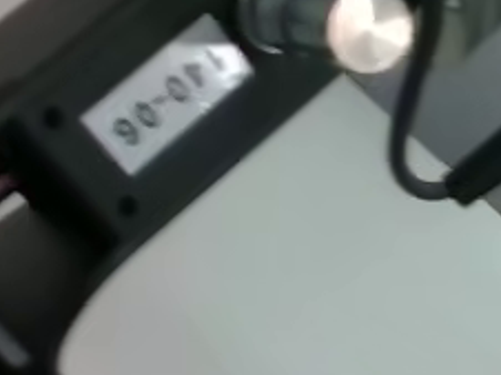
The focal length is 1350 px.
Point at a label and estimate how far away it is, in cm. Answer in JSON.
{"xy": [154, 107], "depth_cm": 15.6}
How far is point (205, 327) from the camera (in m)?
0.404
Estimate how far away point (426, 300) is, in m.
0.505
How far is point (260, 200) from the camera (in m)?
0.464
